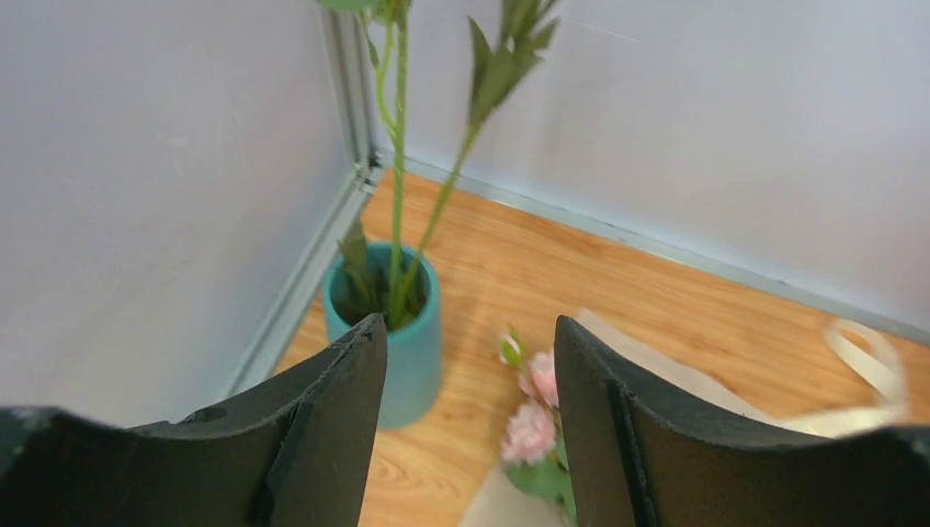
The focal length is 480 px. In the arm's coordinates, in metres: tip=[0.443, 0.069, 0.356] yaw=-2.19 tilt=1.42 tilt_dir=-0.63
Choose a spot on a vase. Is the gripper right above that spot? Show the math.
Vase: at (415, 343)
Where the gripper would land: (438, 471)
Offset right in the picture ≈ -0.023 m
Offset up in the picture ≈ 0.049 m
Picture right, in the arm's axes = (cos(yaw), sin(yaw)) = (cos(-2.19), sin(-2.19)) = (-0.580, -0.814)
Picture up, in the arm's axes = (-sin(yaw), cos(yaw)) = (0.814, -0.580)
Move = offset right × picture right + offset up × picture up = -0.023 × (-0.580, -0.814) + 0.049 × (0.814, -0.580) = (0.053, -0.010) m
Goal = tip + move = (0.443, 0.069) + (0.053, -0.010) = (0.496, 0.059) m
Length of the move = √(0.053² + (-0.010)²) = 0.054 m
Lined up (within 0.02 m)? 0.054 ≥ 0.02, so no
